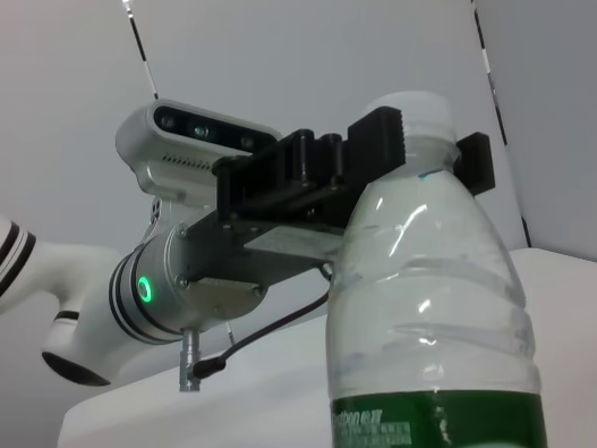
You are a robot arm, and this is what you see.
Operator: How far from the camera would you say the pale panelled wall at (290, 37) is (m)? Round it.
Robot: 0.81 meters
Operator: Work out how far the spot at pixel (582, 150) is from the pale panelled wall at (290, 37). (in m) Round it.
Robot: 0.35 meters
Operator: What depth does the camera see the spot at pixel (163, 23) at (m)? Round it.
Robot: 0.77 meters
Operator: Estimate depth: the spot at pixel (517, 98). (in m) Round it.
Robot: 0.83 meters
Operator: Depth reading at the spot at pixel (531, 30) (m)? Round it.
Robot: 0.76 meters
